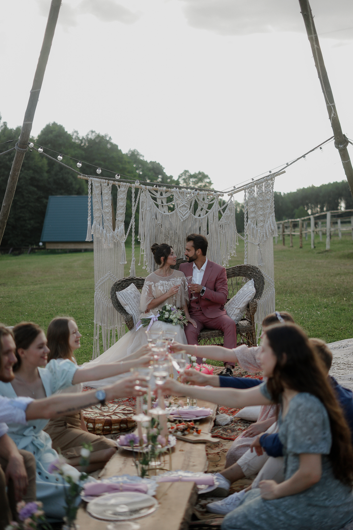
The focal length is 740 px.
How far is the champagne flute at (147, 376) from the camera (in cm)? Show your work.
Opposite edges: (140, 367), (149, 409)
Physical size ≈ 17.2 cm
Apparent size = √((149 − 140)² + (409 − 367)²) = 43 px
Depth = focal length × physical size / apparent size = 740 × 17.2 / 43 = 296.0 cm
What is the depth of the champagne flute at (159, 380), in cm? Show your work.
Opposite edges: (162, 360), (159, 407)
Physical size ≈ 19.4 cm
Apparent size = √((162 − 159)² + (407 − 360)²) = 47 px
Depth = focal length × physical size / apparent size = 740 × 19.4 / 47 = 305.4 cm
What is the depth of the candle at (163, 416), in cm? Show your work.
Opposite edges: (160, 389), (163, 436)
Physical size ≈ 22.6 cm
Apparent size = √((163 − 160)² + (436 − 389)²) = 47 px
Depth = focal length × physical size / apparent size = 740 × 22.6 / 47 = 355.8 cm
